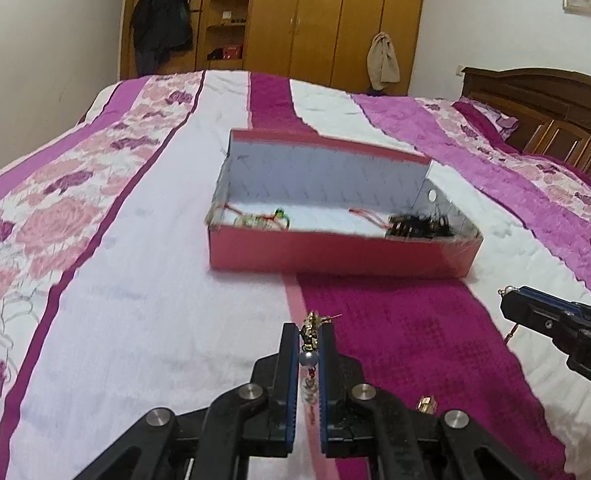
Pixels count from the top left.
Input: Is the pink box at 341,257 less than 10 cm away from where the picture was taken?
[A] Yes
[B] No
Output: [B]
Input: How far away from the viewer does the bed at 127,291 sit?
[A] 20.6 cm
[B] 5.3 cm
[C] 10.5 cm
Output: [A]
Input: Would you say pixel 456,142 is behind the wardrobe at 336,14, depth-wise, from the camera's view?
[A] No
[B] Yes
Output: [A]
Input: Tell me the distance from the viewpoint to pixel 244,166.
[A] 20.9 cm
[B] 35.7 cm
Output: [B]
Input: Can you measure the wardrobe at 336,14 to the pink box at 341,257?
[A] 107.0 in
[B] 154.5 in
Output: [A]
